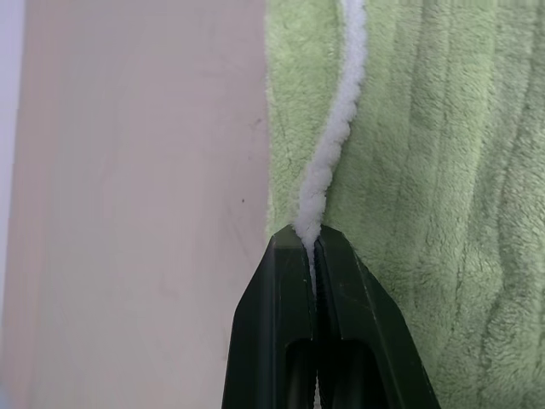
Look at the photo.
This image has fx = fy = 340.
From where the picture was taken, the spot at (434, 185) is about 88 millimetres away.
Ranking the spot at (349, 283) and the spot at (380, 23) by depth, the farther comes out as the spot at (380, 23).
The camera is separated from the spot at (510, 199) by 80 millimetres.
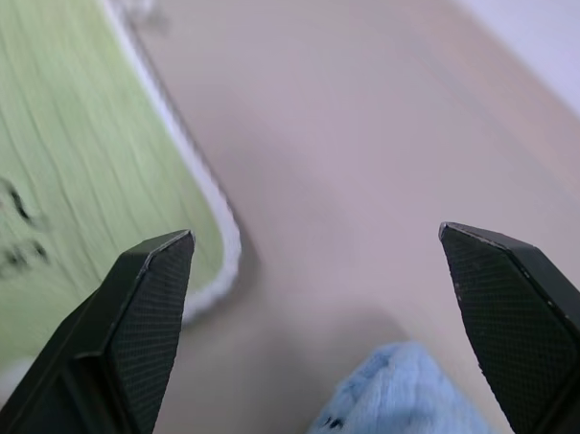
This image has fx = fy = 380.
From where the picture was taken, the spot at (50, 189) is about 176 millimetres away.
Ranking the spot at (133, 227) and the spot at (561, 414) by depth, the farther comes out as the spot at (133, 227).
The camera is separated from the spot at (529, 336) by 69 millimetres.
